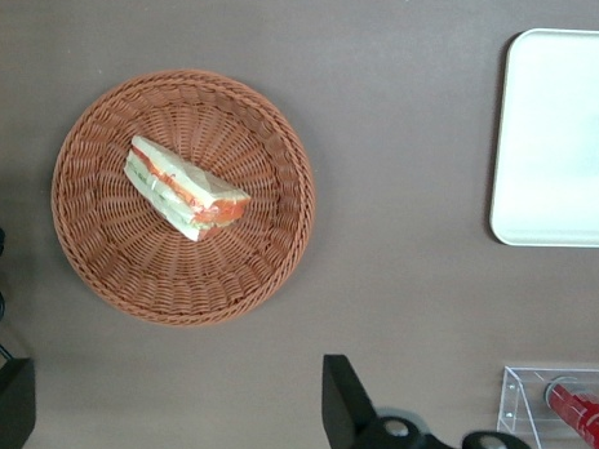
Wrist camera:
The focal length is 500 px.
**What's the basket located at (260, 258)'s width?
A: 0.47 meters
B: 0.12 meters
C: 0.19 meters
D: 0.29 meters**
D

